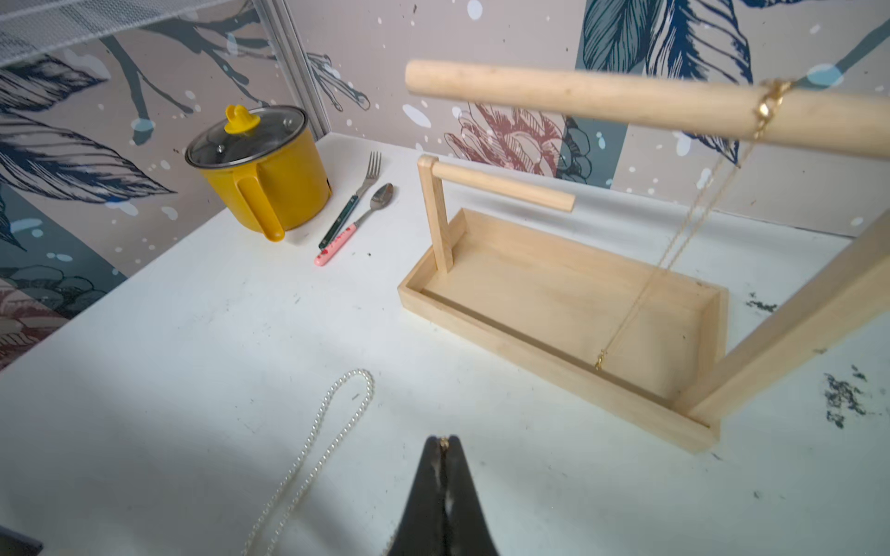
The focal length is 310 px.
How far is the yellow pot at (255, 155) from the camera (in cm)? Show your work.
Real size ≈ 15.4 cm
Opposite edges: (224, 202), (308, 129)
Size in pixels = √((308 − 224)² + (202 − 129)²) = 111 px
Depth = focal length × real size ÷ size in pixels = 310 × 15.4 ÷ 111 = 43.0 cm
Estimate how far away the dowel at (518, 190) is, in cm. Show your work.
Real size ≈ 13.0 cm
Opposite edges: (432, 168), (572, 204)
Size in pixels = √((572 − 432)² + (204 − 168)²) = 145 px
Depth = focal length × real size ÷ size in pixels = 310 × 13.0 ÷ 145 = 27.8 cm
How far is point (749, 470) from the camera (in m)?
0.246
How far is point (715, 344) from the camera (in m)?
0.275
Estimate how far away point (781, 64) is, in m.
0.338
